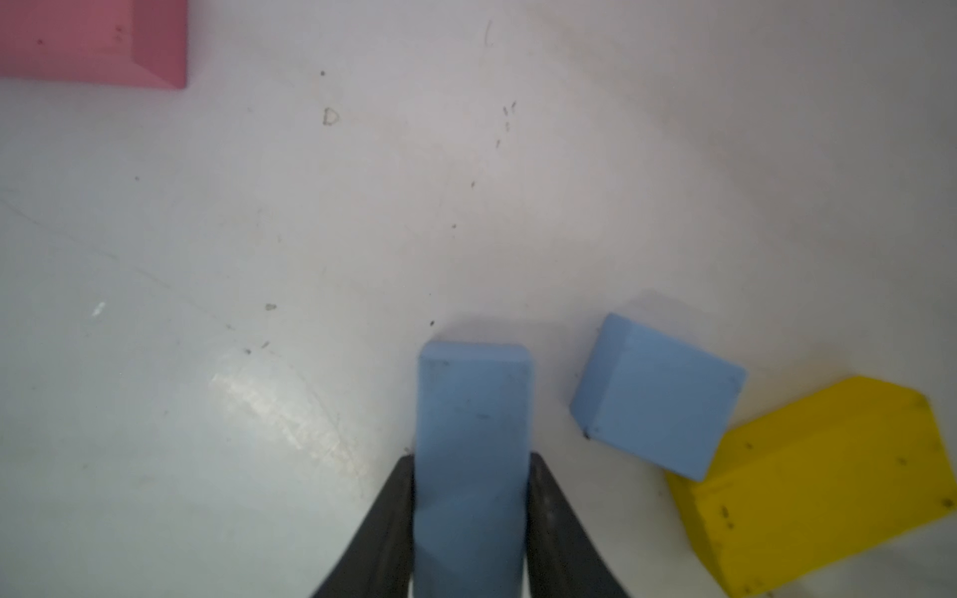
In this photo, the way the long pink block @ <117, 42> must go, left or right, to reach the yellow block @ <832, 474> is right.
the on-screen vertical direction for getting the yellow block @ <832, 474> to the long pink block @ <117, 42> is up
